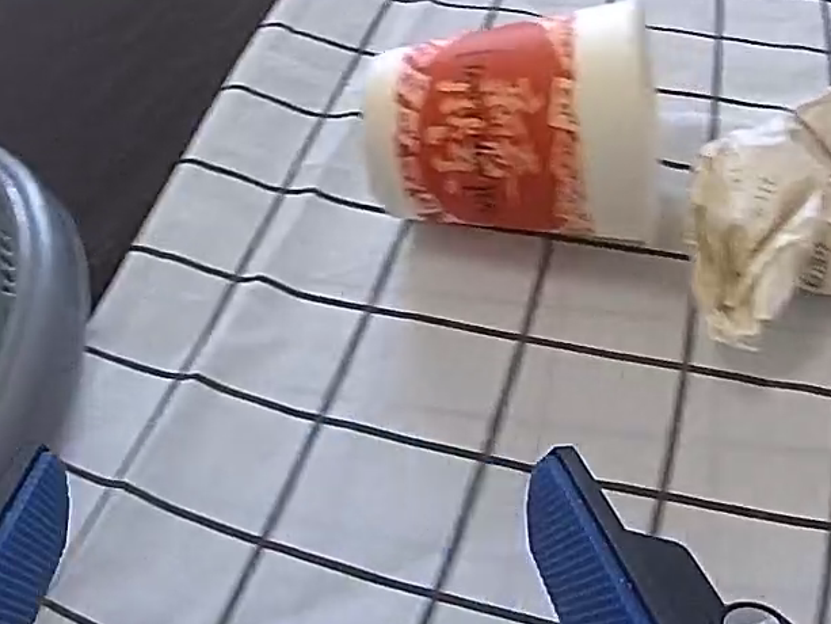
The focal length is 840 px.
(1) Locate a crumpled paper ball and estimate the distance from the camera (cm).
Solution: (808, 213), 19.0 cm
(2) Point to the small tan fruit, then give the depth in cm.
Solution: I don't see any small tan fruit in this image.
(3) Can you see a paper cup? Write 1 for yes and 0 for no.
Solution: 1
